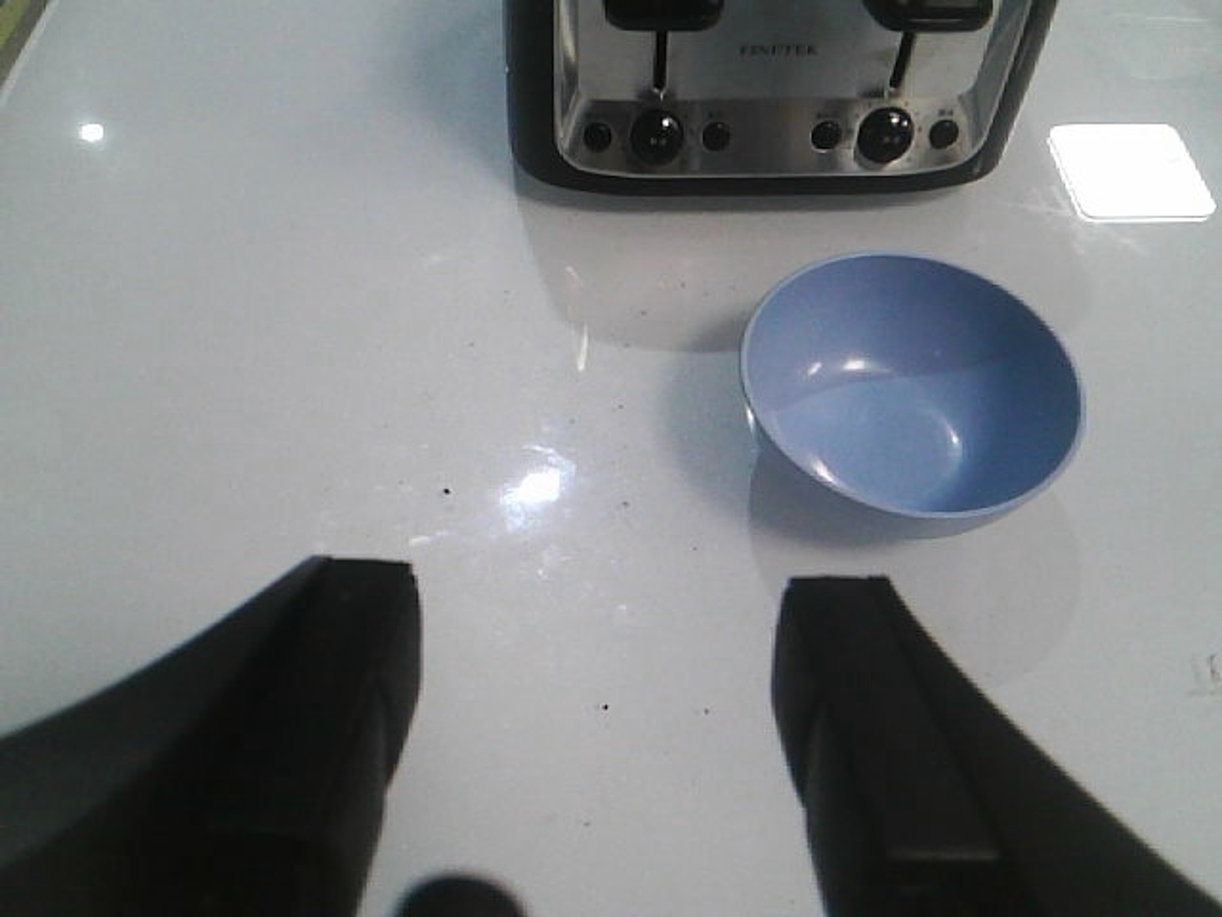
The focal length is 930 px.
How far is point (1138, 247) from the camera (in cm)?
49.9
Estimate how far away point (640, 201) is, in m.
0.517
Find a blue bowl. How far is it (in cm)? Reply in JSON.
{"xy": [915, 388], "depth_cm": 43.3}
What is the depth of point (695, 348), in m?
0.458
